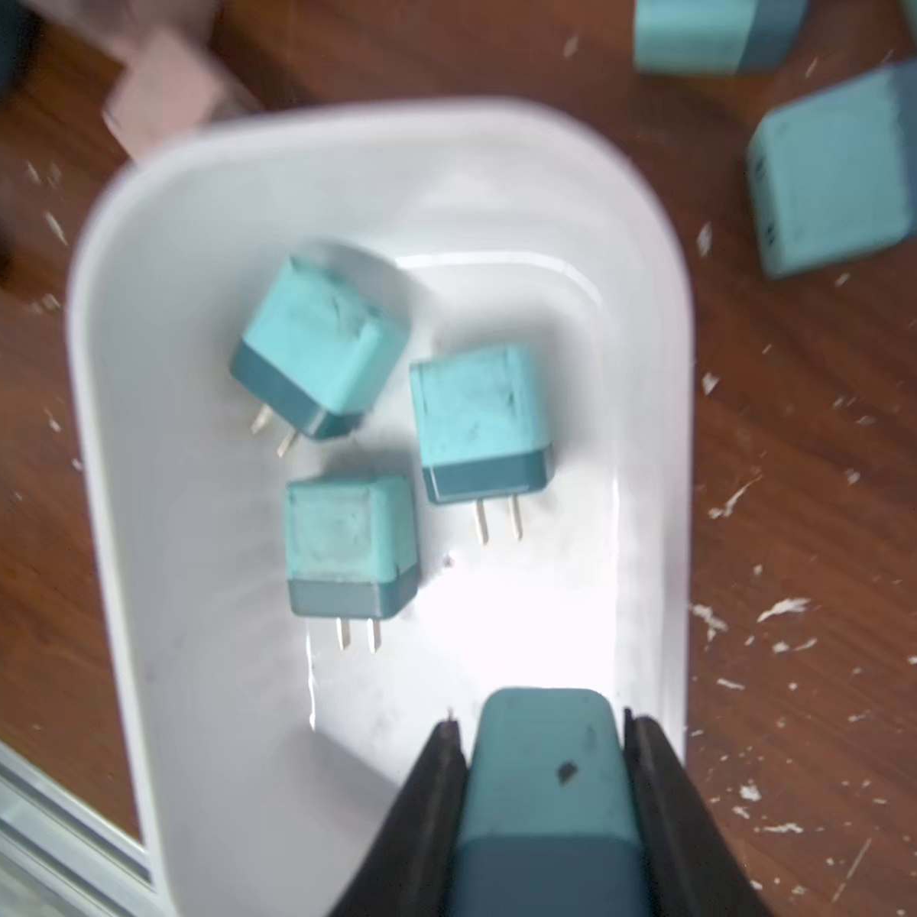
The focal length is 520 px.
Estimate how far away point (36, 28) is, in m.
0.198
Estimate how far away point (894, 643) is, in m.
0.180
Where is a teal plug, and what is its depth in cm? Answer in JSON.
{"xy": [545, 795], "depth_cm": 6.6}
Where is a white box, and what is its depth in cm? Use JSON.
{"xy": [129, 396], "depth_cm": 14.9}
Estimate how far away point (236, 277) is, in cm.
16.5
